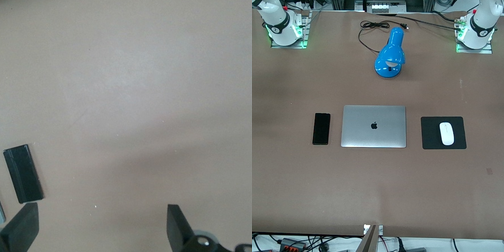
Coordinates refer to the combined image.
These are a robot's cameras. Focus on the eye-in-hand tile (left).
### Estimate, in the real 3D scene, the distance from the surface at <129, 46> to the surface at <238, 188>. A rough figure will do.
44 cm.

### What's the depth to the surface at <238, 188>? A rough figure will do.
55 cm.

### Distance between the surface at <117, 131> and the surface at <127, 180> please
A rough figure will do.
13 cm.

### Can you tell how far the surface at <99, 188> is from the camera? A rough figure will do.
58 cm.

### How far away from the viewer does the surface at <117, 131> sit? A rough figure will do.
55 cm.

